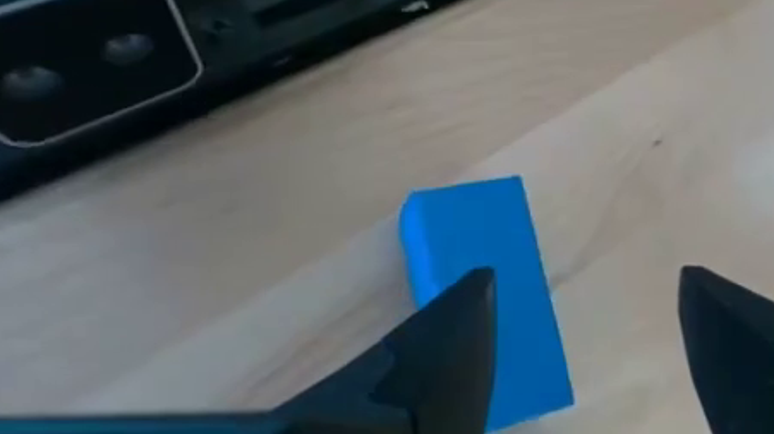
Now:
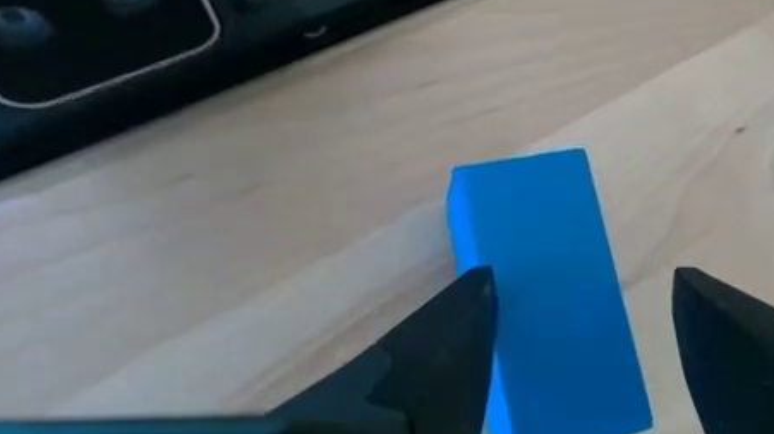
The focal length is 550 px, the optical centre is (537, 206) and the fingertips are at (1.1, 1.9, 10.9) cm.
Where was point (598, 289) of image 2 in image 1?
[529, 289]
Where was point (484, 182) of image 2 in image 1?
[436, 206]
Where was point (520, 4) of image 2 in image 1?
[466, 31]
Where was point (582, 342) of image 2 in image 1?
[520, 338]
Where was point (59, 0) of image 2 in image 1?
[67, 60]
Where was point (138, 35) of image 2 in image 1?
[131, 79]
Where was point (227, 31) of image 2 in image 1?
[207, 70]
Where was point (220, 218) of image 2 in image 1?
[204, 235]
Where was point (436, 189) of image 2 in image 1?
[393, 206]
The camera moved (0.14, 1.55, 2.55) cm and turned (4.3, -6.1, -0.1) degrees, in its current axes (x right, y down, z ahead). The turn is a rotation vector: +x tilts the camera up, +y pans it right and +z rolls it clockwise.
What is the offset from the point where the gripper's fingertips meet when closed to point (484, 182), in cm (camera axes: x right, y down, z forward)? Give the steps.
In image 1: (436, 206)
Lens distortion: small
Without the rotation = (436, 206) rotated by (-4.3, 6.1, 0.1) degrees = (495, 247)
Parallax in y = 247 - 182 = 65 px
Pixels from centre = 247 - 206 = 41 px
Depth = (focal length × move down - pixels from centre × move ahead) / parallax = (550 × 1.55 - 41 × 2.55) / 65 = (852.5 - 104.55) / 65 = 747.95 / 65 = 11.5 cm
Right of the camera = (x - centre x) × depth / focal length = (484 - 537) × 11.5 / 550 = -1.1 cm
Down from the camera = (y - centre y) × depth / focal length = (182 - 206) × 11.5 / 550 = -0.5 cm
From the fingertips = (right, down, depth) - fingertips = (-1.1, -0.5, 11.5) - (1.1, 1.9, 10.9) = (-2.2, -2.4, 0.6) cm
If I closed now, would that point be between the fingertips? no
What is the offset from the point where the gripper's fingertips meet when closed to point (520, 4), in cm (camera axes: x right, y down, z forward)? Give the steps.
In image 1: (466, 31)
Lens distortion: small
Without the rotation = (466, 31) rotated by (-4.3, 6.1, 0.1) degrees = (526, 77)
Parallax in y = 77 - 4 = 73 px
Pixels from centre = 77 - 206 = -129 px
Depth = (focal length × move down - pixels from centre × move ahead) / parallax = (550 × 1.55 - (-129) × 2.55) / 73 = (852.5 - (-328.95)) / 73 = 1181.45 / 73 = 16.2 cm
Right of the camera = (x - centre x) × depth / focal length = (520 - 537) × 16.2 / 550 = -0.5 cm
Down from the camera = (y - centre y) × depth / focal length = (4 - 206) × 16.2 / 550 = -5.9 cm
From the fingertips = (right, down, depth) - fingertips = (-0.5, -5.9, 16.2) - (1.1, 1.9, 10.9) = (-1.6, -7.8, 5.3) cm
If I closed now, would that point be between the fingertips? no
